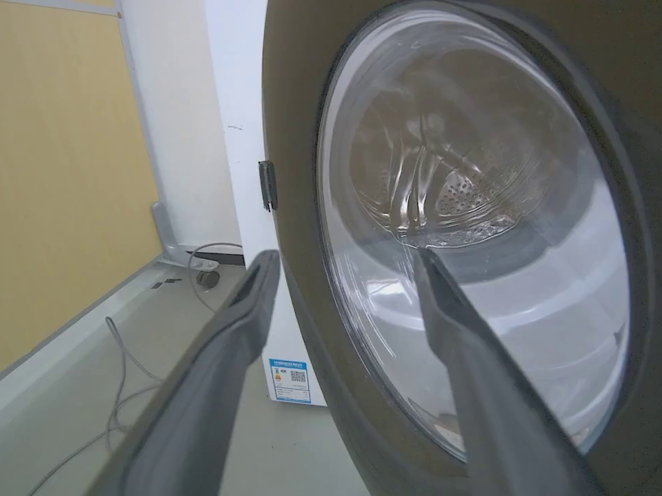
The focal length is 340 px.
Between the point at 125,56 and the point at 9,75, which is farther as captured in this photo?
the point at 125,56

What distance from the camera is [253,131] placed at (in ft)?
1.374

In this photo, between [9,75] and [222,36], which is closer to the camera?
[222,36]

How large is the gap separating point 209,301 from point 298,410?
489 mm

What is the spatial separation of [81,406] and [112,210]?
0.494 m

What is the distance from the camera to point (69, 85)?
0.783m

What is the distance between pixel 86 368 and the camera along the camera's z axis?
0.830 meters

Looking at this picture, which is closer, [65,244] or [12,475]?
[12,475]

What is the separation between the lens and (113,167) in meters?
0.929

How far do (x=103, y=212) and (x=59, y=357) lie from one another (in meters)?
0.375

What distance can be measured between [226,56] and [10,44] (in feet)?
1.992

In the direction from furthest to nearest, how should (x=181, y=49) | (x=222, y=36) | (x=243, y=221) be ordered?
(x=181, y=49) > (x=243, y=221) > (x=222, y=36)

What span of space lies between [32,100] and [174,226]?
1.738 ft

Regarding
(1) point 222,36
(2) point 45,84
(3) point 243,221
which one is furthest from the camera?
(2) point 45,84

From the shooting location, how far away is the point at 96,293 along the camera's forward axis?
92.7 centimetres

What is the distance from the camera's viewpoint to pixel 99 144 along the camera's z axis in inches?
34.61

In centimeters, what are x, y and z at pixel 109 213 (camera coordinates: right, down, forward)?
(-60.2, -9.4, 93.6)

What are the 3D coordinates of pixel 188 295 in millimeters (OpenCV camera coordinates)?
(-441, 149, 1069)

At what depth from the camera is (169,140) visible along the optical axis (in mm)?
1030

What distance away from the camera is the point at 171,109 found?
0.983 m

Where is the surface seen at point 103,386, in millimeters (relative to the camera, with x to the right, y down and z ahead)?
(-513, 311, 779)

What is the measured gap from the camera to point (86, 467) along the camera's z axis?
2.001 ft

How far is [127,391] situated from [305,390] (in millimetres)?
416
